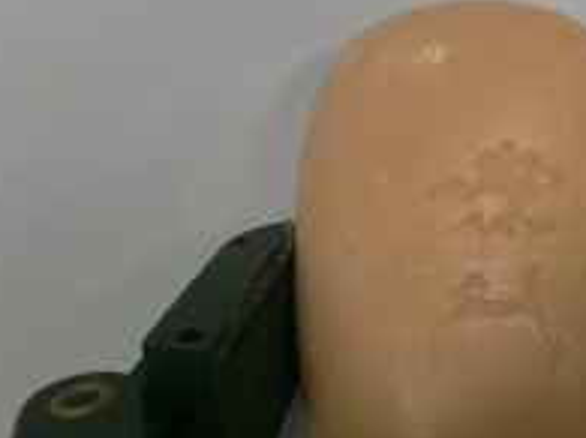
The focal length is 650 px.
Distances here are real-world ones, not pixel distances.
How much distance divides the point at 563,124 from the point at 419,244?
0.080ft

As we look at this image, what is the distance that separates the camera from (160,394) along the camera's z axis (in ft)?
0.230

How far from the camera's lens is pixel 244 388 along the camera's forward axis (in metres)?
0.074

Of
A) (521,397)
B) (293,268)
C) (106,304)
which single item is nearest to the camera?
(521,397)

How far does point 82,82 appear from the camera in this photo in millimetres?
131

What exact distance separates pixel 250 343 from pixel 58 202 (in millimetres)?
62

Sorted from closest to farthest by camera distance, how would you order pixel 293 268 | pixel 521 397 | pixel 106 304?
pixel 521 397 < pixel 293 268 < pixel 106 304

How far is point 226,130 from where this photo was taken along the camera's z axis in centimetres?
12.3

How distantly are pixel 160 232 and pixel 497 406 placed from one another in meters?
0.069

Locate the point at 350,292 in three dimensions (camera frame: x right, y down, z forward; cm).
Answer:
(0.7, 0.9, 7.9)

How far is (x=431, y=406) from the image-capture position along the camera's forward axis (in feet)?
0.234

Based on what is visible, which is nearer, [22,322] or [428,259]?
[428,259]

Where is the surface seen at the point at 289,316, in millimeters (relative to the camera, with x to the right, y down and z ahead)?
(0, 13, 88)

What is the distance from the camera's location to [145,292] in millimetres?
116

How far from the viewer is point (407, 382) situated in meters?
0.073

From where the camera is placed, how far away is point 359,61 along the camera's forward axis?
3.59 inches

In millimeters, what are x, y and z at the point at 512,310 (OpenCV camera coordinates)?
(25, 11, 72)

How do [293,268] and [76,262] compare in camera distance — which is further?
[76,262]

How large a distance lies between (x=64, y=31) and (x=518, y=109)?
9.2cm

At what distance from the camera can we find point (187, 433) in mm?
70

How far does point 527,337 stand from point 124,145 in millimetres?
82

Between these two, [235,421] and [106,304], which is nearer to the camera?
[235,421]
